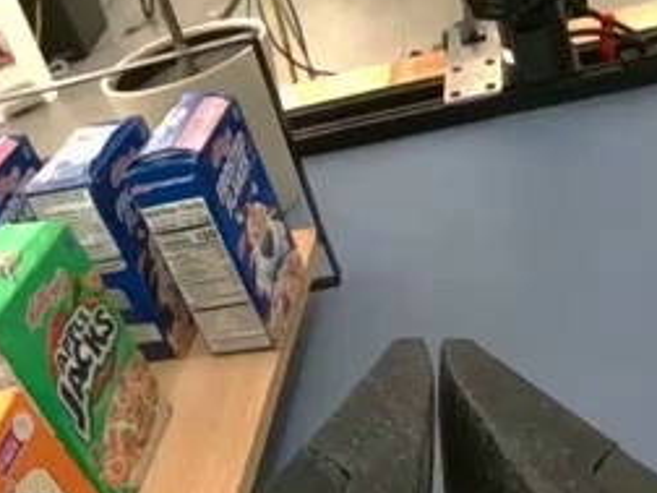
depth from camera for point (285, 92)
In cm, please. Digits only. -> 88.0
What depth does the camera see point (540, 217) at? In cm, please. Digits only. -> 56.2
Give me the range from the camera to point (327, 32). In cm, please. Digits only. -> 336.2
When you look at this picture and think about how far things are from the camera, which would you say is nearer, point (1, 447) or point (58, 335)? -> point (1, 447)
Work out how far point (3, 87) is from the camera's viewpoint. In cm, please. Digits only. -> 368.0
